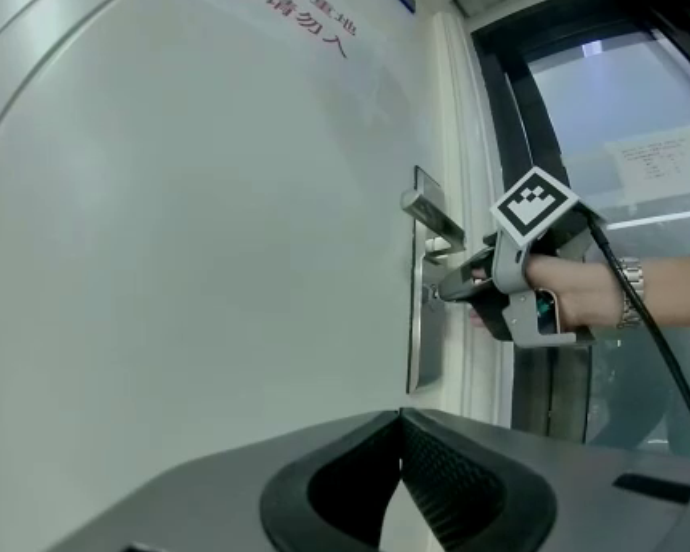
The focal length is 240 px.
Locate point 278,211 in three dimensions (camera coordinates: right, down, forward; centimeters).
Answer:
(-5.9, -5.6, 21.1)

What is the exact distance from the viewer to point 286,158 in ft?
0.722

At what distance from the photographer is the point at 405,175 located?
0.328 meters

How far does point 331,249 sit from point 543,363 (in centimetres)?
58.4

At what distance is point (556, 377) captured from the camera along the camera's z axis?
45.7 cm

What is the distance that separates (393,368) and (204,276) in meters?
0.213

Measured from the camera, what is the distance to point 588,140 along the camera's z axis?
0.479 m

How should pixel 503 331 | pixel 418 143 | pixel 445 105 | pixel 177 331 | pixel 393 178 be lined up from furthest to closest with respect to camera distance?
pixel 445 105 > pixel 418 143 > pixel 393 178 > pixel 503 331 > pixel 177 331

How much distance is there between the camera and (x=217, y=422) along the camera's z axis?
151mm

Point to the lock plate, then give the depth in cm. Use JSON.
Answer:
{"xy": [424, 304], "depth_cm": 29.8}

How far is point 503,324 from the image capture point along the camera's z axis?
0.745ft

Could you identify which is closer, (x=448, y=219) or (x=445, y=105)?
(x=448, y=219)

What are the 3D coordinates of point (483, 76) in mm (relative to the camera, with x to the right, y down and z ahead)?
(508, -820, 717)

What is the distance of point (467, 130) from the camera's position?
0.427 m

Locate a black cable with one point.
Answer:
(674,373)

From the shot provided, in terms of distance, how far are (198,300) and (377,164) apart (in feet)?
0.828

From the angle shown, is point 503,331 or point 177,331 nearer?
point 177,331

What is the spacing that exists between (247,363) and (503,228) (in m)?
0.245

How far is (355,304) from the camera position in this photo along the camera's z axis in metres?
0.247
